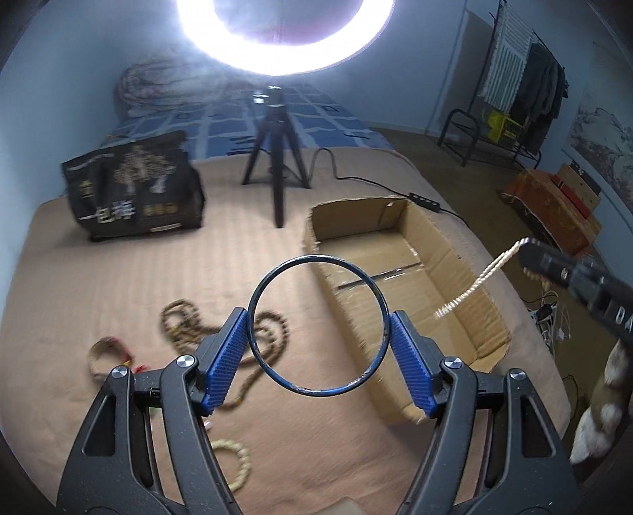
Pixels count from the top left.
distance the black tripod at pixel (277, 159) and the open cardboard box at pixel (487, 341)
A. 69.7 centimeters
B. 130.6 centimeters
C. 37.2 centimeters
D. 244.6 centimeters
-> C
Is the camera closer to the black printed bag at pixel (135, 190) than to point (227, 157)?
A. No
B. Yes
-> B
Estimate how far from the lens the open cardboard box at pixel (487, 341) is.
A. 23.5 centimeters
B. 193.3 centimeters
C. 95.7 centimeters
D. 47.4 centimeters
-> A
